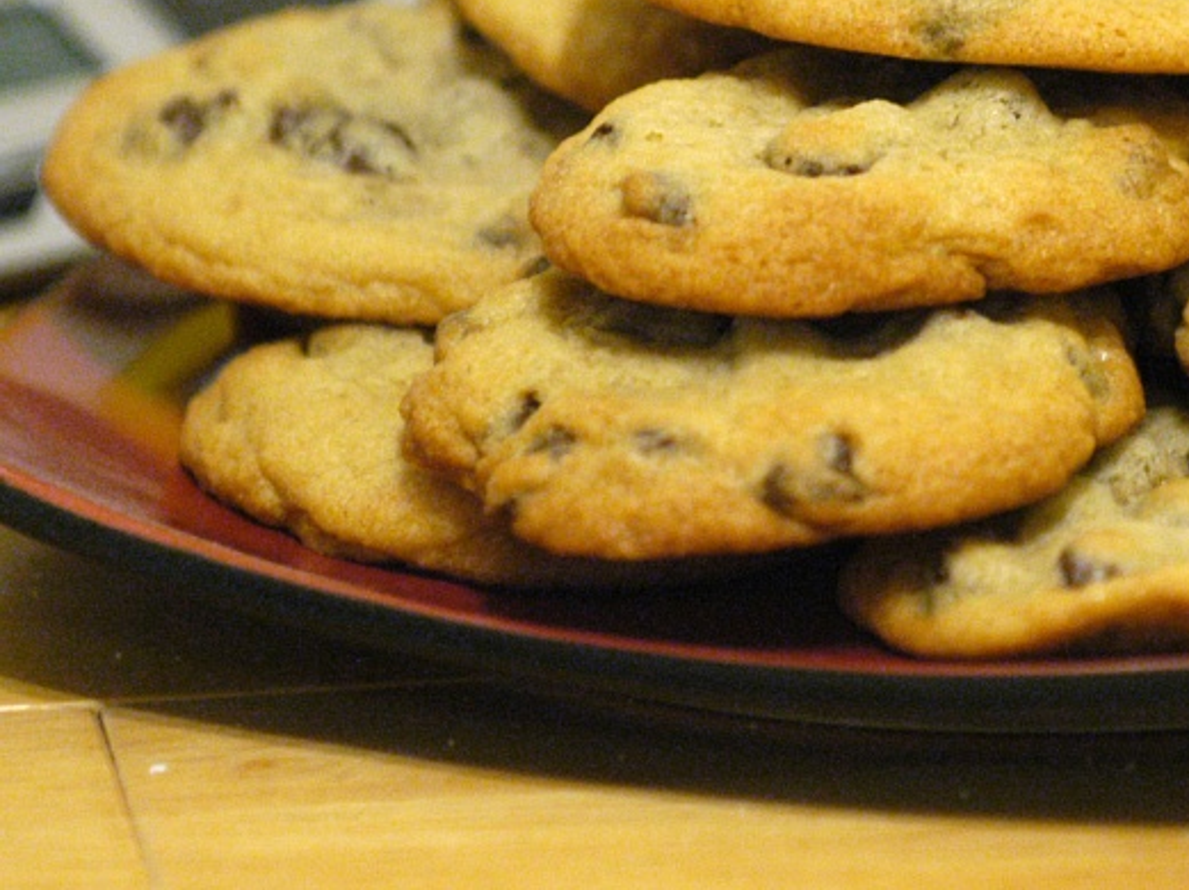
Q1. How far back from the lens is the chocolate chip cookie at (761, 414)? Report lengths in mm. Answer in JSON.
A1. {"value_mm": 333}

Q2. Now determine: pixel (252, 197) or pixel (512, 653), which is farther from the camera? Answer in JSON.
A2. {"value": "pixel (252, 197)"}

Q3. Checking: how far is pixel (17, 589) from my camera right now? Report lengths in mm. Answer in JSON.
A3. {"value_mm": 385}

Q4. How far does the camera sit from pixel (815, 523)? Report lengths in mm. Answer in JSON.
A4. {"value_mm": 327}

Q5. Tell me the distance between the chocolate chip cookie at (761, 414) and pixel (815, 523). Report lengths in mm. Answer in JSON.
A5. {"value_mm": 13}

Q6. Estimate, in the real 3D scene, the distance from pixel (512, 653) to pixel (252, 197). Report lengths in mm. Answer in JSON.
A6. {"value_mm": 79}

